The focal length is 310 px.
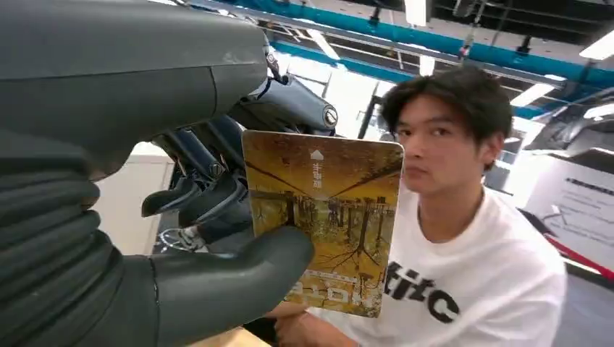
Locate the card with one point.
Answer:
(322,230)

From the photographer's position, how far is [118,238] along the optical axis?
54.9cm
